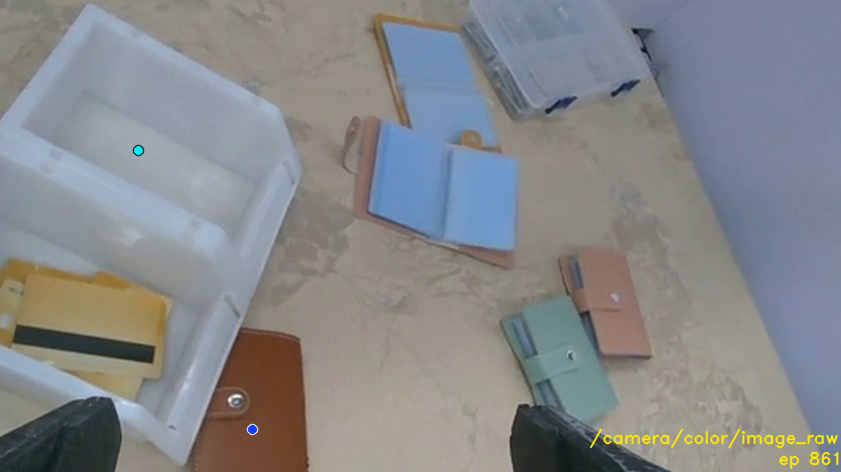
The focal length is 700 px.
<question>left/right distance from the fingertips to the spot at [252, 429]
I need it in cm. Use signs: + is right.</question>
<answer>-5.6</answer>
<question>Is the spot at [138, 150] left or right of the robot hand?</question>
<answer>left</answer>
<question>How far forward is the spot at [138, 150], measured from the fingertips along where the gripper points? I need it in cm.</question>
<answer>34.8</answer>
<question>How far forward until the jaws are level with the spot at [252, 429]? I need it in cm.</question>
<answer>16.3</answer>
